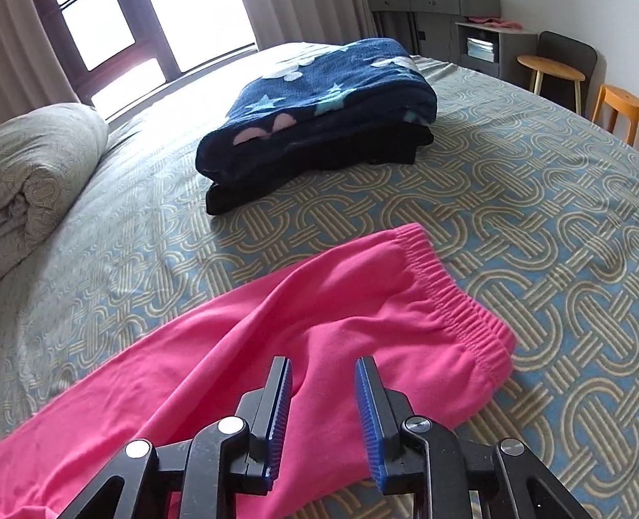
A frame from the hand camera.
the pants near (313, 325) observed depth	22.1 cm.
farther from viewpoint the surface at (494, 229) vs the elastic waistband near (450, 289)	The surface at (494, 229).
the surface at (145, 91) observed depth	185.0 cm.
